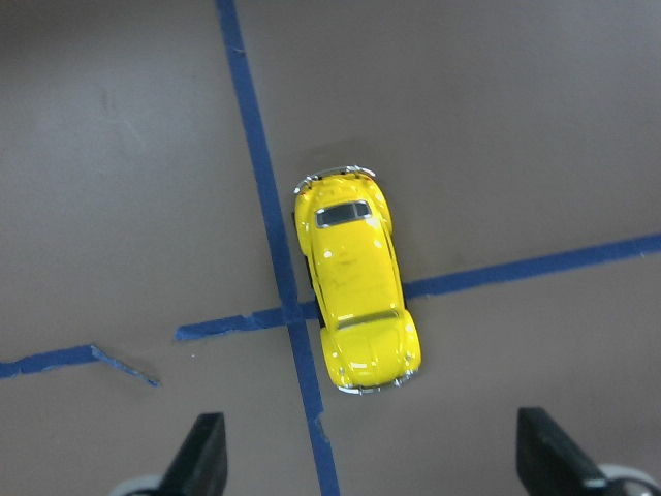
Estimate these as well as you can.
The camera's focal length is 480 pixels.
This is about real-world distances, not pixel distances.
Pixel (x=303, y=16) and pixel (x=223, y=273): distance?
Answer:
about 144mm
Need depth of pixel (x=126, y=377) from the camera.
Answer:
about 258mm
distance camera pixel (x=186, y=57)
Answer:
about 255mm
Quick one: depth of pixel (x=303, y=16)?
Answer:
about 254mm
Estimate how far from the lens pixel (x=223, y=273) is.
Answer:
about 257mm
Is the separation between pixel (x=467, y=188) and the camera under 200mm? Reply YES or NO.
Answer:
NO
Report the depth value at pixel (x=404, y=247).
Answer:
about 257mm
